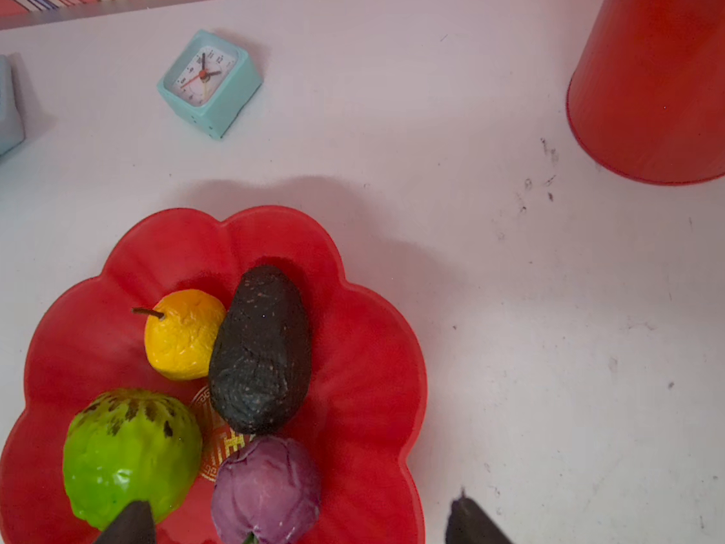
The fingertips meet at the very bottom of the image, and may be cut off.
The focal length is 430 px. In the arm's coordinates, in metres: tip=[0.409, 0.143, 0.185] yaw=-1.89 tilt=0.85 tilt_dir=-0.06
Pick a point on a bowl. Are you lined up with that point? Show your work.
Bowl: at (374, 427)
Where the gripper would land if it went straight down: (373, 476)
Offset right in the image ≈ 0.000 m
Offset up in the image ≈ 0.022 m
Image right, in the arm's axes = (cos(yaw), sin(yaw)) = (cos(-1.89), sin(-1.89)) = (-0.314, -0.949)
Image up, in the arm's axes = (-sin(yaw), cos(yaw)) = (0.949, -0.314)
Move = offset right × image right + offset up × image up = 0.000 × (-0.314, -0.949) + 0.022 × (0.949, -0.314) = (0.021, -0.007) m
Target = tip + move = (0.409, 0.143) + (0.021, -0.007) = (0.430, 0.136) m
Length of the move = √(0.021² + (-0.007)²) = 0.022 m
Lined up (within 0.02 m)? 0.022 ≥ 0.02, so no
